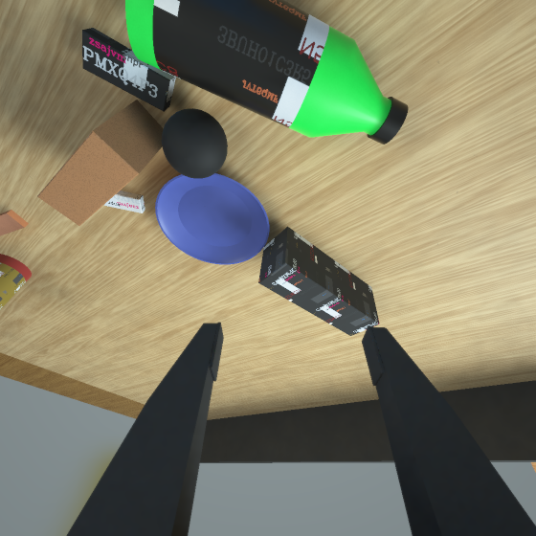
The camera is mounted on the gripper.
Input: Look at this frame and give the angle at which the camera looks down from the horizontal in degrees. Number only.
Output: 43
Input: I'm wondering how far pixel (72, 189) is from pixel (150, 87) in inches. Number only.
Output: 4.2
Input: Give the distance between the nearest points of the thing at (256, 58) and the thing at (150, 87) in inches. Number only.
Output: 0.5
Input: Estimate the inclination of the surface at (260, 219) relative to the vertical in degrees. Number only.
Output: 59
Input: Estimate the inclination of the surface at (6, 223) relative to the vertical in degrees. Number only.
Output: 90
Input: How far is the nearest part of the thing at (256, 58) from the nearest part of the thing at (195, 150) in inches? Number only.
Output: 0.8
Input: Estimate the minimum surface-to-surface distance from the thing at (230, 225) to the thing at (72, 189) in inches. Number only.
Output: 1.1
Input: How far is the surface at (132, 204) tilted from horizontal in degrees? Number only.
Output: 1
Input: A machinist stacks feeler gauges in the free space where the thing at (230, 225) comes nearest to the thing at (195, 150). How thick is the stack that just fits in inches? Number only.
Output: 0.2
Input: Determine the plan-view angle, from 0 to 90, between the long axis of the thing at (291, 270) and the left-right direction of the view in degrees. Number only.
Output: 39
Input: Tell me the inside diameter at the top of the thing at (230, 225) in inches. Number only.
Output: 5.2
